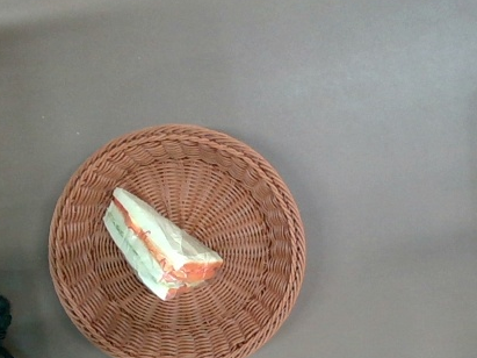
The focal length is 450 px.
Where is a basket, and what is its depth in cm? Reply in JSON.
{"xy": [247, 179], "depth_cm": 52.4}
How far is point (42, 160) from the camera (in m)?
0.54
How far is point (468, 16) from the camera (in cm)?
53.1
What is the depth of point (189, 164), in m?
0.54
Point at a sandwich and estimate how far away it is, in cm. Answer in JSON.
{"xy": [160, 248], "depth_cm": 45.5}
